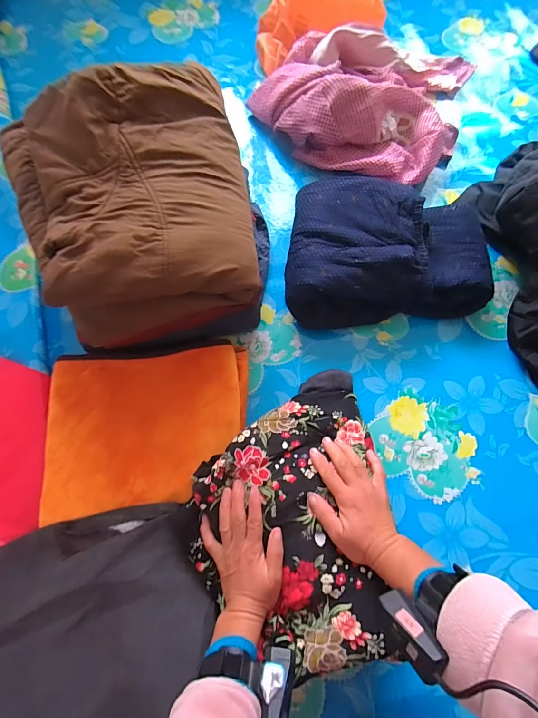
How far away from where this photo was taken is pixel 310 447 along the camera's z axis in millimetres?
495

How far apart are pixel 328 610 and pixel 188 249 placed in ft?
1.578

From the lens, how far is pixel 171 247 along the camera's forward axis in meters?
0.424

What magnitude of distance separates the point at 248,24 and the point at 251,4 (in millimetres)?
80

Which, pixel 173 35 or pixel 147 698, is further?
pixel 173 35

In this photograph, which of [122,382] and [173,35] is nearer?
[122,382]

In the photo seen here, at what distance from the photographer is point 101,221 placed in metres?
0.414

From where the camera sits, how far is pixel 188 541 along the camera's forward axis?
0.475 meters

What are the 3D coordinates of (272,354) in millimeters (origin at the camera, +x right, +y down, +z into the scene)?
(6, -9, 639)

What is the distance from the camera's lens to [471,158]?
0.774 metres

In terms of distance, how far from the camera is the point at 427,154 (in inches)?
27.73

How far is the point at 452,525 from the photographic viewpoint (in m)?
0.544

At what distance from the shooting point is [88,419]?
541 mm

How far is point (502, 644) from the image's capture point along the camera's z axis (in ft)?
0.900

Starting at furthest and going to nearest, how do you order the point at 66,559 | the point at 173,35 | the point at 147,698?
the point at 173,35, the point at 66,559, the point at 147,698

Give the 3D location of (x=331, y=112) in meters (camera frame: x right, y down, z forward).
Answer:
(0.127, -0.499, 0.688)

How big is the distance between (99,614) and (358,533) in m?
0.355

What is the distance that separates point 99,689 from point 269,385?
1.513 feet

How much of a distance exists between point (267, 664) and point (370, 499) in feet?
0.708

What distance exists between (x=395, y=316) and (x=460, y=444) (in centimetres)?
25.3

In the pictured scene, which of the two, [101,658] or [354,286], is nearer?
[101,658]

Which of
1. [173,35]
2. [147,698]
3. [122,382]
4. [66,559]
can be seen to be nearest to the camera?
[147,698]

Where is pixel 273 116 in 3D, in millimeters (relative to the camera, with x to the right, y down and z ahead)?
(9, -537, 753)
